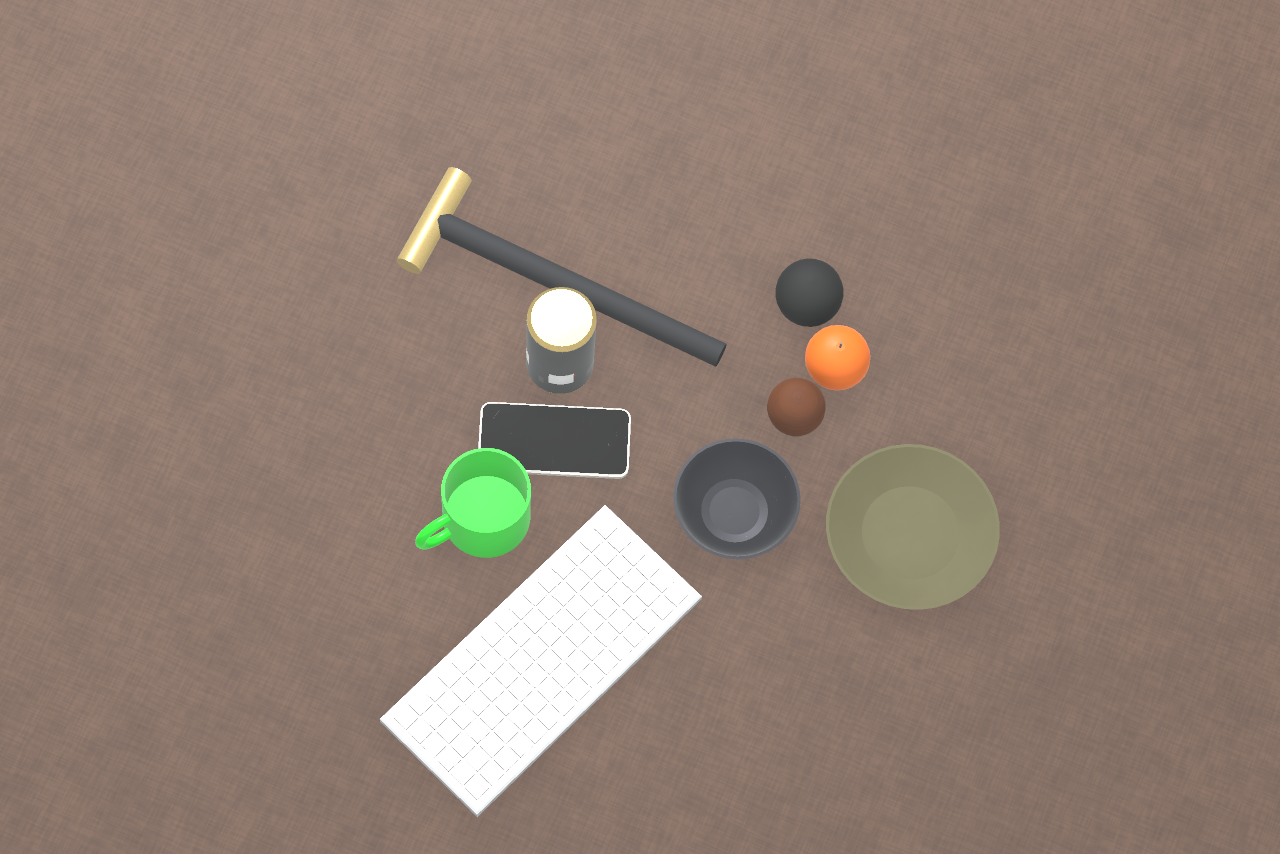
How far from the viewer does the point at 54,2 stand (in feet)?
11.723

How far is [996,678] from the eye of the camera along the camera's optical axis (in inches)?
132.52

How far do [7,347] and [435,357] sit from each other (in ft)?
1.367

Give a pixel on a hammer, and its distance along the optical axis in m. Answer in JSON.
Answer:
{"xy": [541, 270], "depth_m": 3.466}

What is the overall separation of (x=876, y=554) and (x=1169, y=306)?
15.63 inches

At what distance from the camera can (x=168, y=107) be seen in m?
3.538

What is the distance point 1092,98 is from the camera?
3.578m

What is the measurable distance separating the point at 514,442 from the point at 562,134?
33.4 centimetres

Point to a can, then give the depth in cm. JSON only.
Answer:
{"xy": [560, 340], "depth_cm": 333.7}

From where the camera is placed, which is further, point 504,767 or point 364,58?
point 364,58

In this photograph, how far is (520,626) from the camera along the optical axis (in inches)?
131.86

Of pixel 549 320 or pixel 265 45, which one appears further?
pixel 265 45

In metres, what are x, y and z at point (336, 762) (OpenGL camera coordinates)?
(-0.285, -0.315, -3.315)

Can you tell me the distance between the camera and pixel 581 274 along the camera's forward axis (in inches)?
137.50

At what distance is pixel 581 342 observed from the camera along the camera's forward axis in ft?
10.954

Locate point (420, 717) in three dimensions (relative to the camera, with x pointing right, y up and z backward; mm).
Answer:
(-206, -273, -3319)

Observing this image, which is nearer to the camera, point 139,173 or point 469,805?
point 469,805

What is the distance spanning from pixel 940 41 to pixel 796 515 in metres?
0.548

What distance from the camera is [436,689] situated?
10.909 feet
